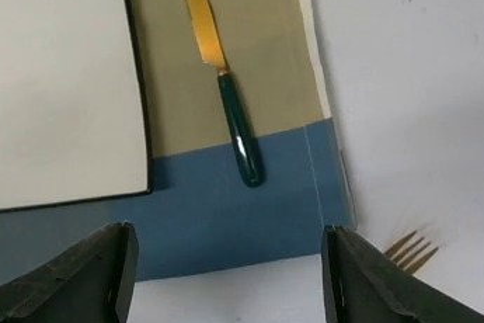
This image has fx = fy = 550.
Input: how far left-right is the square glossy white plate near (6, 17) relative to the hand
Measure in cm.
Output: 18.4 centimeters left
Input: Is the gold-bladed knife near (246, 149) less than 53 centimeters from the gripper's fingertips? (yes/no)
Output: yes
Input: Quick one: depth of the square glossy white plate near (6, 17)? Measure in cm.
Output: 42.4 centimeters
